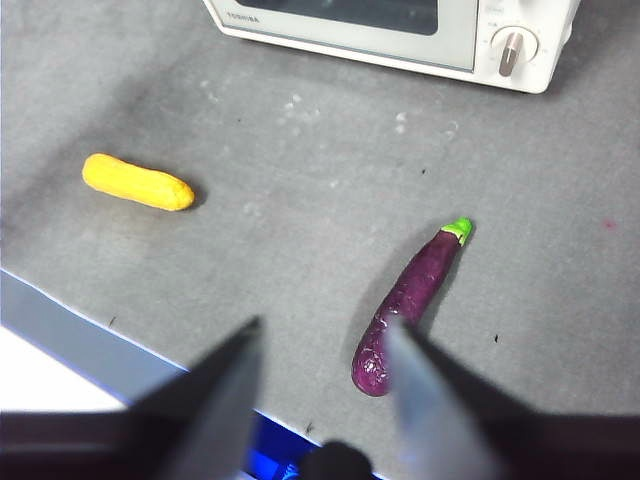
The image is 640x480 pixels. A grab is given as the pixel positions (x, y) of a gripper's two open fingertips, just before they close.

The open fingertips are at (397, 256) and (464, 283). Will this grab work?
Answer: Yes

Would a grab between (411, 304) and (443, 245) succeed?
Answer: No

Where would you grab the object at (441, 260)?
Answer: [[403, 255], [460, 283]]

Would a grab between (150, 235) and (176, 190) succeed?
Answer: No

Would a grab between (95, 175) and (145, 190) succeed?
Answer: No

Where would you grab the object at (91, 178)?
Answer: [[132, 212], [157, 169]]

